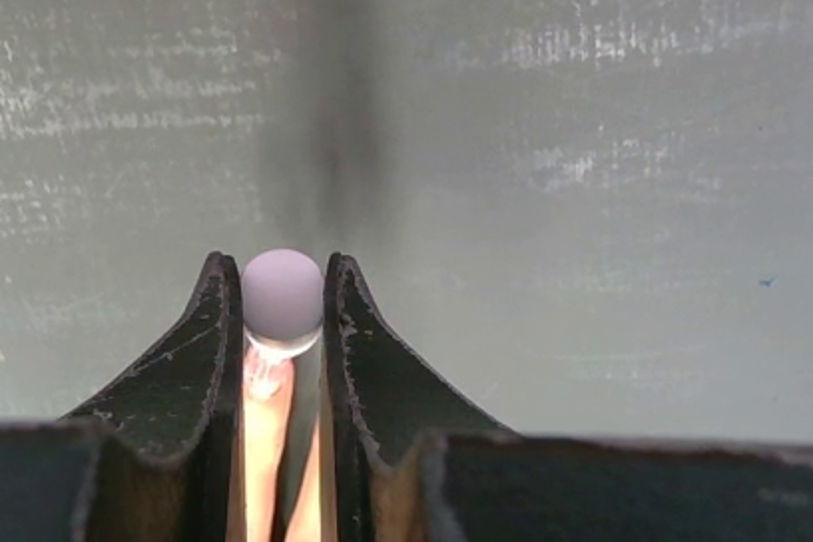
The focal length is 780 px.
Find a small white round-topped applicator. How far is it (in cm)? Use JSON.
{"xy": [283, 297], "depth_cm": 11.8}
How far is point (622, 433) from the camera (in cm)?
19.2
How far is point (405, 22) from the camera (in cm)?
15.4
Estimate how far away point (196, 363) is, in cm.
9.3
